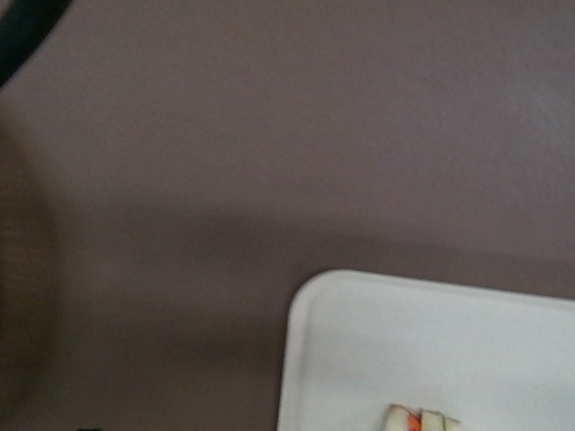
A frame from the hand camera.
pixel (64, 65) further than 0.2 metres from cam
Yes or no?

Yes.

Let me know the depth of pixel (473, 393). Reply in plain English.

That's 0.325 metres.

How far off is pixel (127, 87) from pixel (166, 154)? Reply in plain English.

I'd say 0.047 metres.

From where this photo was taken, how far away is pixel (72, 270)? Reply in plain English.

Estimated at 0.365 metres.

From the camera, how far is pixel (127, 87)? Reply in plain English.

0.346 metres or so.

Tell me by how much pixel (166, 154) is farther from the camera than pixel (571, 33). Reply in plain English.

Pixel (166, 154) is farther by 0.046 metres.

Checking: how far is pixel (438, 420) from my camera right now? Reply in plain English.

About 0.328 metres.

